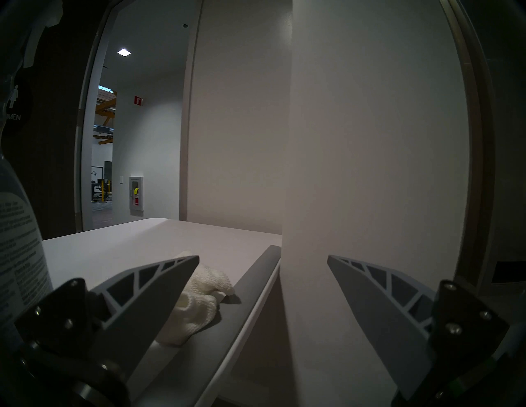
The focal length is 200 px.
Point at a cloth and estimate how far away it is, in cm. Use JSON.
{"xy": [194, 311], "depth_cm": 16.8}
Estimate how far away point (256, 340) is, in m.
0.386
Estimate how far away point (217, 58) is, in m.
0.685
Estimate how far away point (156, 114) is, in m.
2.799
